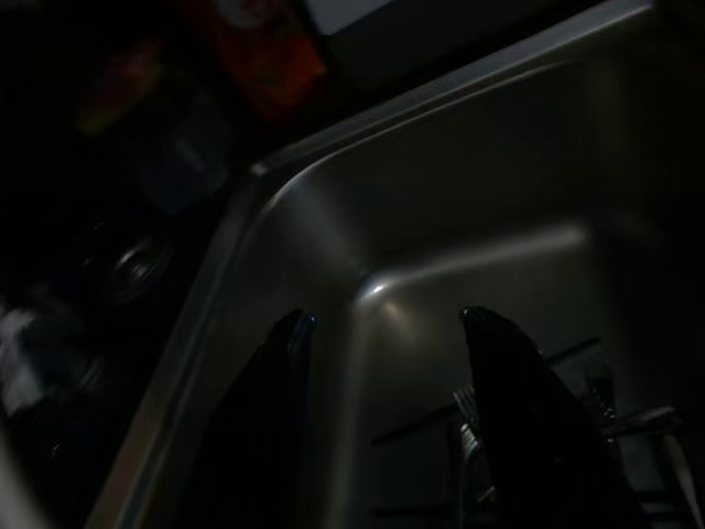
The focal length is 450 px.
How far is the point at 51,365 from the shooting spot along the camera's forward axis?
0.324m

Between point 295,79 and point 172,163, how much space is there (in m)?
0.161

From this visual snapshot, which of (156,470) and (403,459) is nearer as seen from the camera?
(156,470)

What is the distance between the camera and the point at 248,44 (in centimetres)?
45.0

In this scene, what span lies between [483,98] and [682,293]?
0.242 meters

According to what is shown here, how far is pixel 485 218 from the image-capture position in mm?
489

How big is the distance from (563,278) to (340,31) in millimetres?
426

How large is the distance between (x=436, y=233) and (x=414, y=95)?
0.518 feet

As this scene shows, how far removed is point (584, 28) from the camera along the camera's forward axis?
350mm

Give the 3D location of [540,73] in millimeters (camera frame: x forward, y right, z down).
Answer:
(372, 155, -160)

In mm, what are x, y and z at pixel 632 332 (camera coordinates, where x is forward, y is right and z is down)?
(388, 243, 59)

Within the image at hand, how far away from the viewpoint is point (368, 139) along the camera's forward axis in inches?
17.35

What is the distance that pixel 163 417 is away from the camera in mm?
311

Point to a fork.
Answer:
(463,402)

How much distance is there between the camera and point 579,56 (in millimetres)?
359

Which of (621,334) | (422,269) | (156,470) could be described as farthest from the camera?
(422,269)

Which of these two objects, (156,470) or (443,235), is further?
(443,235)

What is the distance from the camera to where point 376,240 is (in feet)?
1.718
